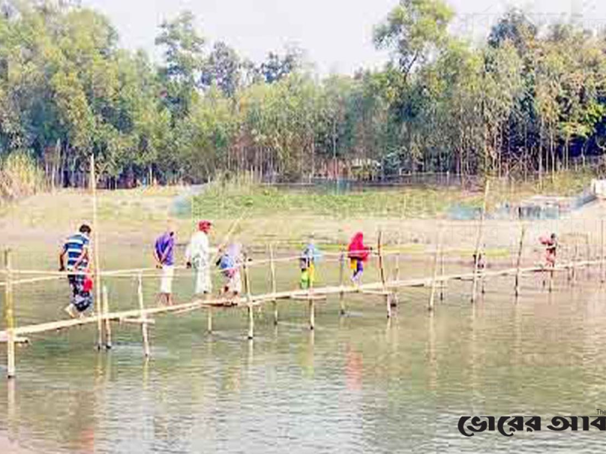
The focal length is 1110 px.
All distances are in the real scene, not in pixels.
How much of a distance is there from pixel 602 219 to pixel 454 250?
34.5 feet

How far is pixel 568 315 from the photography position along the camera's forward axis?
72.8ft

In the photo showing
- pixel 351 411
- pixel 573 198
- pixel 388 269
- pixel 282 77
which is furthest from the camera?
pixel 282 77

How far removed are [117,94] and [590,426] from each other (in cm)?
4122

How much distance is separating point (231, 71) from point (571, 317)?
48.9m

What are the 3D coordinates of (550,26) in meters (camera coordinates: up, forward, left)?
(8.59, 47.58, -10.57)

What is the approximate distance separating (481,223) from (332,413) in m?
12.6

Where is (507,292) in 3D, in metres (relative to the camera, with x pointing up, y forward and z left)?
(-1.58, 26.94, -4.96)

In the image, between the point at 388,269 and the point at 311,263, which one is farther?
the point at 388,269

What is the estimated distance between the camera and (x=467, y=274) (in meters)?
24.8

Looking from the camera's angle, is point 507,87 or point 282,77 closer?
point 507,87

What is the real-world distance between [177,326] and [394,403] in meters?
7.07

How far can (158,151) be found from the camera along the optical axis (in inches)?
2107

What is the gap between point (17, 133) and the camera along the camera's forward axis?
5057 centimetres

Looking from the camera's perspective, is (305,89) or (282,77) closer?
(305,89)

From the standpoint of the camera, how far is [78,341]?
58.5ft

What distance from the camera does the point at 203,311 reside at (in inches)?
855

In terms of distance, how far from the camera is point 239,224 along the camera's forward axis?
39585 millimetres

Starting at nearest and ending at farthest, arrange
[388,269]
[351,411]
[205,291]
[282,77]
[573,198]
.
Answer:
1. [351,411]
2. [205,291]
3. [388,269]
4. [573,198]
5. [282,77]

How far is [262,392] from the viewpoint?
14336mm

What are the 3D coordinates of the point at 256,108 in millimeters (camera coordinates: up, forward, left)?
(5418, 50497, 2137)

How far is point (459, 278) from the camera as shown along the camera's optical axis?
2460 cm

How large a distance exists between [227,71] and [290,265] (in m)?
37.0
